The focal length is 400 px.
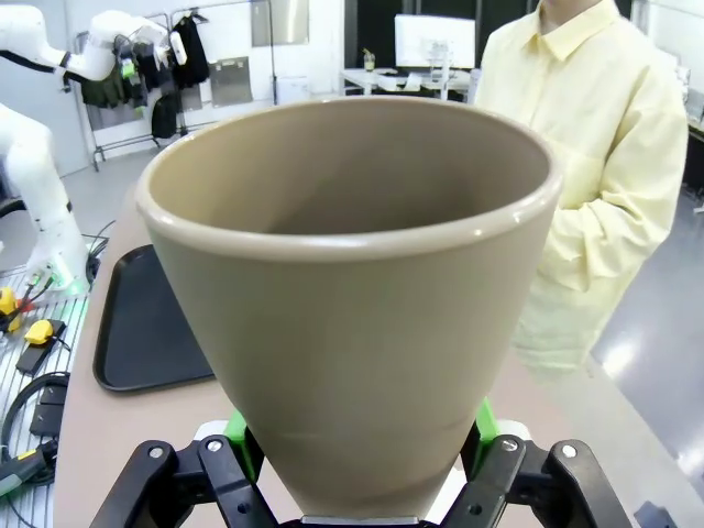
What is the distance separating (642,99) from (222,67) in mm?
4041

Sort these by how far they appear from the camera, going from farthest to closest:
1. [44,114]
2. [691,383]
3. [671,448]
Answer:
[44,114]
[691,383]
[671,448]

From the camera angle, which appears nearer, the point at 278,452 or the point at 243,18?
the point at 278,452

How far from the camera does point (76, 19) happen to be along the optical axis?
263.0cm

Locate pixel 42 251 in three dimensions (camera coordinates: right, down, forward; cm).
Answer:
(-75.1, -6.4, 75.1)

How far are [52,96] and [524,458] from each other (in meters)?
4.582

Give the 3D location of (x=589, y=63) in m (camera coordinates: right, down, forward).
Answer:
(0.374, -0.341, 0.488)

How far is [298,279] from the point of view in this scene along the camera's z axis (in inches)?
2.21

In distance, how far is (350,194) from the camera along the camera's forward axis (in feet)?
0.395

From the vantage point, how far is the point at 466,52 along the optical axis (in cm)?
274.6

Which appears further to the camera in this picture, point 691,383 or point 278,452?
point 691,383

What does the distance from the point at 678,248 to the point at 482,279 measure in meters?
3.435

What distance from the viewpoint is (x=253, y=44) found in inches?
137.77

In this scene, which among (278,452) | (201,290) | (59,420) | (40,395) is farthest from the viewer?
(40,395)

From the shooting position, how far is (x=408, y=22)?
2574 mm

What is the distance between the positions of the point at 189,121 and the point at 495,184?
4.365 meters

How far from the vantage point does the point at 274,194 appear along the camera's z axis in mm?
113

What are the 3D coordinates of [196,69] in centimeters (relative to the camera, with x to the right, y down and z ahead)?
(-151.0, -199.9, 325.8)

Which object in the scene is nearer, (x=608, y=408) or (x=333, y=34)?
(x=608, y=408)

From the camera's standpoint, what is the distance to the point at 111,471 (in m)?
0.344

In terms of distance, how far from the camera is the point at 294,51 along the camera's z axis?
3692 mm

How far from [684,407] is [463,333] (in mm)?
2035

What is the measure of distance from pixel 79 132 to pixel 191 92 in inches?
50.54
